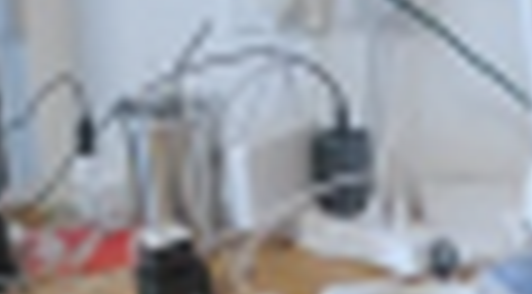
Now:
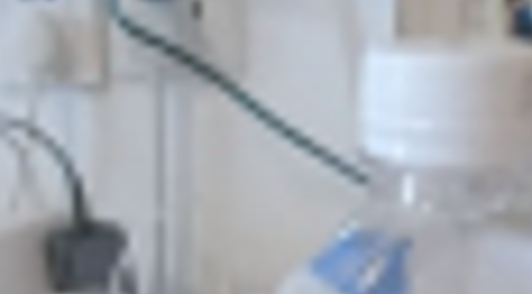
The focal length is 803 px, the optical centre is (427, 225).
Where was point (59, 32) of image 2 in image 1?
out of view
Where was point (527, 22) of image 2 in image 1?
out of view
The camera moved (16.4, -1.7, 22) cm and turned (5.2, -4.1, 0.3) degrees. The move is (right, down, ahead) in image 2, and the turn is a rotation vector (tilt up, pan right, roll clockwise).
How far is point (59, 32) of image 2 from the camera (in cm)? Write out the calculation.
Match in image 1: out of view, so can't triangulate
Depth: about 45.5 cm
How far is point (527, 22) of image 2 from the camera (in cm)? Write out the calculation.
Match in image 1: out of view, so can't triangulate
Depth: about 30.1 cm
